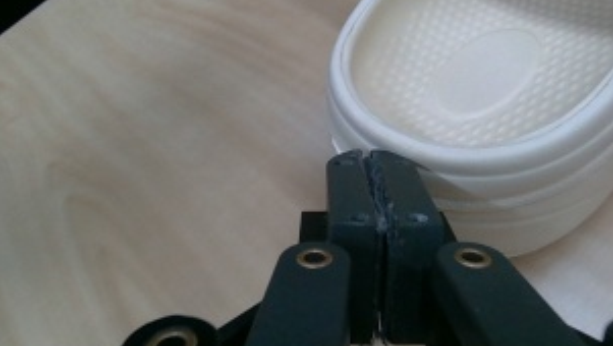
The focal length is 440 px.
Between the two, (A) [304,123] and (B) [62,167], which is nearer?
(A) [304,123]

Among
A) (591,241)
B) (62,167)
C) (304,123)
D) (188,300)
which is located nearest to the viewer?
(591,241)

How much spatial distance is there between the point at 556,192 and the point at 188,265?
0.136 metres

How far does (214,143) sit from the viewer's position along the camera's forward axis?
207 millimetres

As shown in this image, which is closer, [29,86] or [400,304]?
[400,304]

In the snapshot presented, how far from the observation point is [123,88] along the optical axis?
0.247 metres

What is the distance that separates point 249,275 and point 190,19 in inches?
6.39

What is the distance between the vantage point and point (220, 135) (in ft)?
0.682

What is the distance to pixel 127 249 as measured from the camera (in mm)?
193

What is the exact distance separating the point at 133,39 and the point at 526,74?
0.218 meters

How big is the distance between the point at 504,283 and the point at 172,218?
15.5cm

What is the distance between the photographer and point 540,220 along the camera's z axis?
4.39 inches

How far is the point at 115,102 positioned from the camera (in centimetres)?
24.2

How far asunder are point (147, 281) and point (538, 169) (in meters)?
0.151

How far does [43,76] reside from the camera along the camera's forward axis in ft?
0.902

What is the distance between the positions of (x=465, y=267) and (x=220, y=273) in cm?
12.2

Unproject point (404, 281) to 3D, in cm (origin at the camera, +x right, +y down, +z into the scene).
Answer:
(1.8, 2.0, 7.9)

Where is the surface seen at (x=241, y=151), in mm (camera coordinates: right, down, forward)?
(-29, -10, 200)

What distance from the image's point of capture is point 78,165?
0.745ft

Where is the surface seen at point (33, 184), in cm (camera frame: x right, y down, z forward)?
(-13.8, 0.6, 23.1)

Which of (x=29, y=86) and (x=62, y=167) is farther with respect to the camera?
(x=29, y=86)

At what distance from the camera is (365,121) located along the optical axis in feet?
0.394

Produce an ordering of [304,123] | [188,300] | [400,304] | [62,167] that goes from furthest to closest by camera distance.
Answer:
[62,167] > [304,123] > [188,300] > [400,304]
